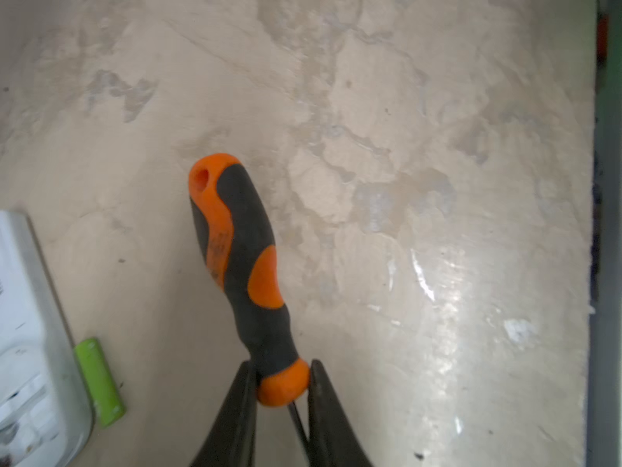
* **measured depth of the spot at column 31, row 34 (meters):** 0.183
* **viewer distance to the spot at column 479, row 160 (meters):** 0.135
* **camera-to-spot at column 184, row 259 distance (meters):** 0.140
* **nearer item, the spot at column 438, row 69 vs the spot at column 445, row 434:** spot at column 445, row 434
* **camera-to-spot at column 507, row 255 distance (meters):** 0.128
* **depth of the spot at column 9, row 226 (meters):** 0.138
